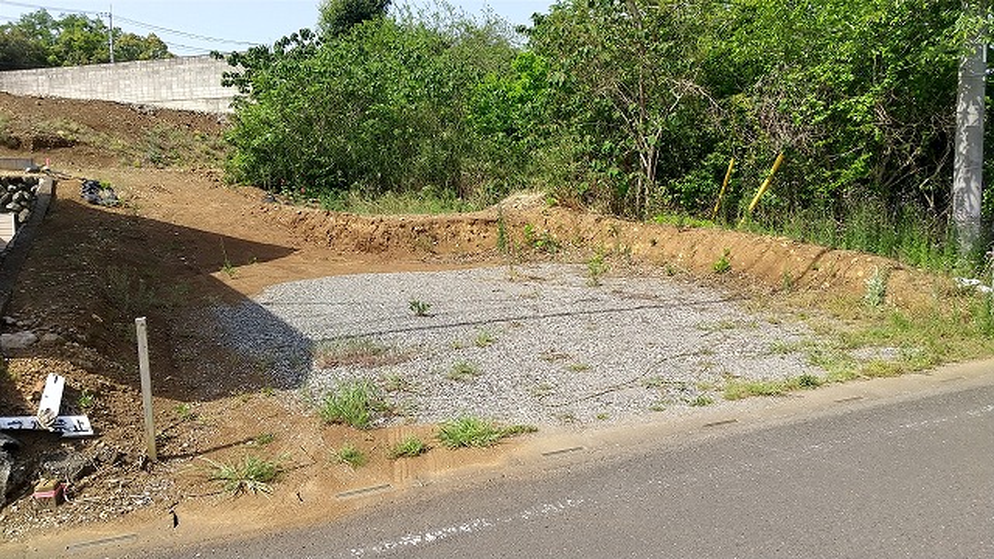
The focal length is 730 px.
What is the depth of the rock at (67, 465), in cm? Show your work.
Edge pixels: (41, 462), (95, 468)
Physical span ≈ 30.7 cm
Span in pixels = √((95 - 41)² + (468 - 462)²) = 54 px
Depth = focal length × physical span / span in pixels = 730 × 30.7 / 54 = 415.0 cm
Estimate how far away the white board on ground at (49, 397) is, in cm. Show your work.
Edge pixels: (52, 372), (43, 414)
Physical span ≈ 26.7 cm
Span in pixels = √((52 - 43)² + (414 - 372)²) = 43 px
Depth = focal length × physical span / span in pixels = 730 × 26.7 / 43 = 453.3 cm
